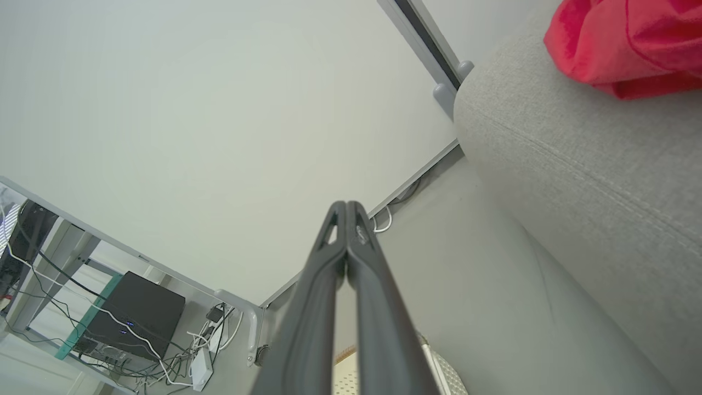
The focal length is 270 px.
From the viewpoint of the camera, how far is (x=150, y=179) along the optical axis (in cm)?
71.5

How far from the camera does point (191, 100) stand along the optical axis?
633 mm

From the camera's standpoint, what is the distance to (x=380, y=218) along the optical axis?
37.14 inches

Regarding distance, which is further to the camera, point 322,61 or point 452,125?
point 452,125

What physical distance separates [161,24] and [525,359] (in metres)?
0.943

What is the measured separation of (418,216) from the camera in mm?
816

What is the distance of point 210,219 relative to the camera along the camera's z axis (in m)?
0.799

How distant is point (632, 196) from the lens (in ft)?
0.551

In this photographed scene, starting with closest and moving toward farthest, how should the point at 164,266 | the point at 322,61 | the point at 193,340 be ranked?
the point at 322,61, the point at 164,266, the point at 193,340

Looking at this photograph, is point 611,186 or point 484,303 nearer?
point 611,186

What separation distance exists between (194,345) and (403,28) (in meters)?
1.673

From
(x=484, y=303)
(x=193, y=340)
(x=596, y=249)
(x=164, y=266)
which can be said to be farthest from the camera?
(x=193, y=340)

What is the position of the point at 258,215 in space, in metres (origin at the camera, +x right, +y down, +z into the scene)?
(-0.274, 0.061, 0.813)

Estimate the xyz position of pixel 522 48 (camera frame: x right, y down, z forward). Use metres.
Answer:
(0.213, -0.180, 0.320)

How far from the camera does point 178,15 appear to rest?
547 mm

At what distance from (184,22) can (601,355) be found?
0.951 m

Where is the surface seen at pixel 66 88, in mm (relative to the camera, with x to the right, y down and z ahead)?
(-649, -246, 580)

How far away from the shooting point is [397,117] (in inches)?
28.45

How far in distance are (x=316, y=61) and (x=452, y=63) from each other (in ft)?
1.118

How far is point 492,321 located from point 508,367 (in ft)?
0.264

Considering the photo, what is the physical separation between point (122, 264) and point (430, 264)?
8.724 ft

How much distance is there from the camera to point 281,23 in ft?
1.906

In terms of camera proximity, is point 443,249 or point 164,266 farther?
point 164,266
